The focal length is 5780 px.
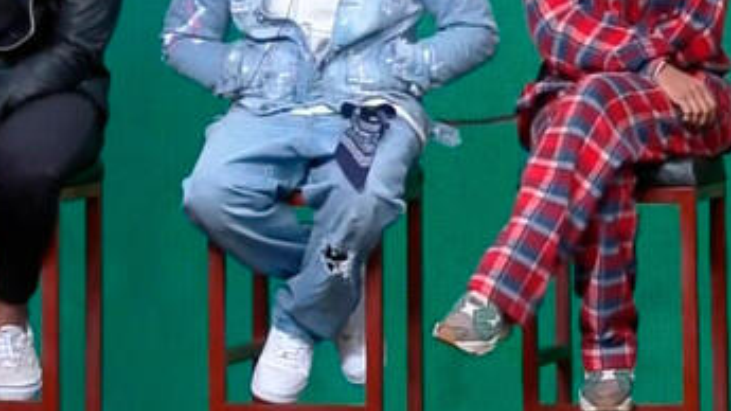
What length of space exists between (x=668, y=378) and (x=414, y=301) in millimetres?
1421

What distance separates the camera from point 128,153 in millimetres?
11940

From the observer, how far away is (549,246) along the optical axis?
961cm

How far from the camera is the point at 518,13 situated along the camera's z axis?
458 inches

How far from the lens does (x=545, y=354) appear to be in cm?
1020

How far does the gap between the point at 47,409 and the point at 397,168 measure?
799 mm

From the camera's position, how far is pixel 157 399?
12000mm

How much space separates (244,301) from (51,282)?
6.34ft

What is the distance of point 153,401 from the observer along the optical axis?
39.4 feet

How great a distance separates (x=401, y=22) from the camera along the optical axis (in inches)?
405

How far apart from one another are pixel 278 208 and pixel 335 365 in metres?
1.80

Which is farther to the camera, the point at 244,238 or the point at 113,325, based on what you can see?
the point at 113,325

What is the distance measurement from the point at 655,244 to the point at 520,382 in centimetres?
42

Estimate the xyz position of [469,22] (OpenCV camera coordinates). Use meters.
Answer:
(0.18, -0.33, 10.29)

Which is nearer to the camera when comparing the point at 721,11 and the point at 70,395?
the point at 721,11

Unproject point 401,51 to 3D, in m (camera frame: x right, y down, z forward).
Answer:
(0.06, -0.27, 10.20)

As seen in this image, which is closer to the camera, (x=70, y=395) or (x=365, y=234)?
(x=365, y=234)

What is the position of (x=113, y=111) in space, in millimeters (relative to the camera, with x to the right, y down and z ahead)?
(-521, -195, 11963)

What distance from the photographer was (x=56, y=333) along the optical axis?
33.9 feet

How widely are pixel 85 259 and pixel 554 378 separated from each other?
151 cm

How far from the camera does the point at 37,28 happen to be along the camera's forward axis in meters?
10.5
